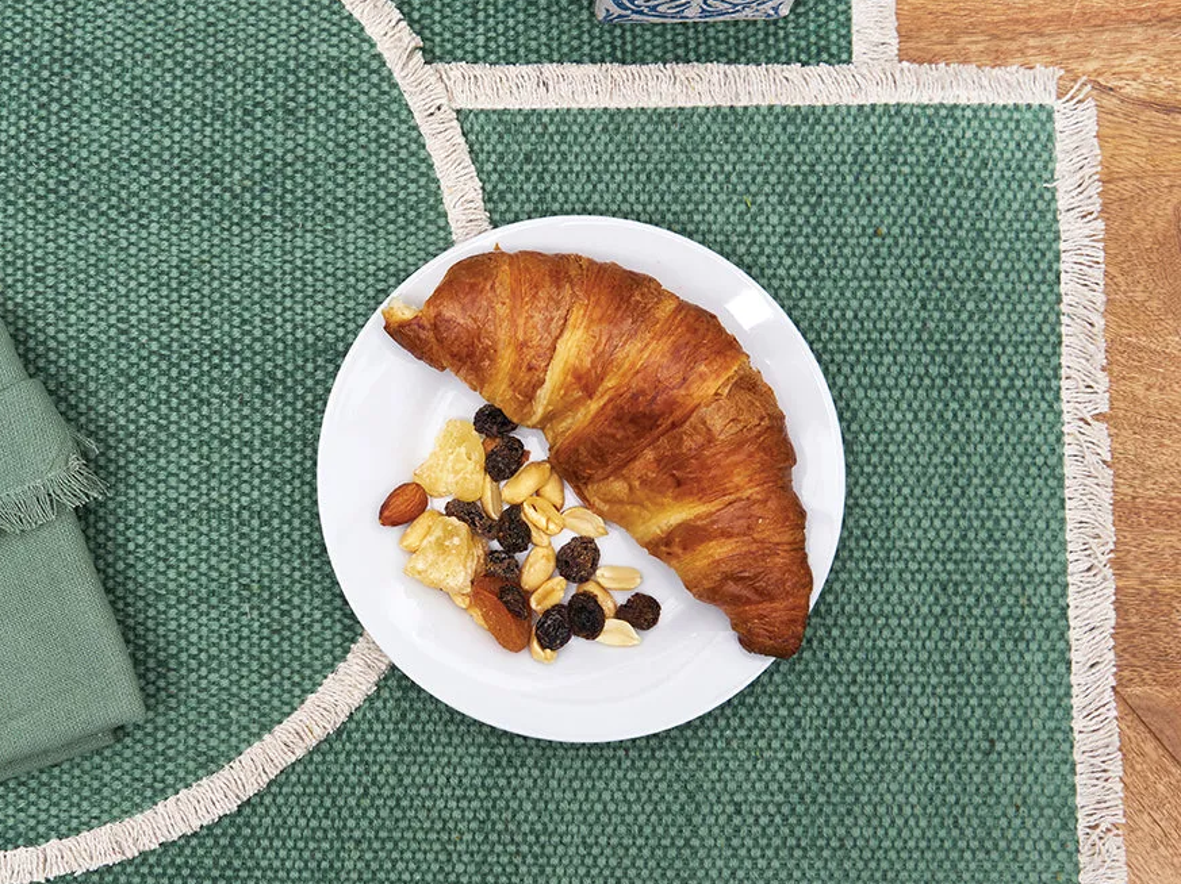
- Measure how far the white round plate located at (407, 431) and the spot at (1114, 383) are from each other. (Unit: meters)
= 0.256
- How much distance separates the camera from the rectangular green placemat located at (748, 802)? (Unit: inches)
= 26.2
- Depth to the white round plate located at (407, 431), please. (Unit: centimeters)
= 65.3
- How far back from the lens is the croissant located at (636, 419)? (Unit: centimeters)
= 62.0
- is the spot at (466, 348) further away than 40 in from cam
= no
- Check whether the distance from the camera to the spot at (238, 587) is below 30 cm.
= no
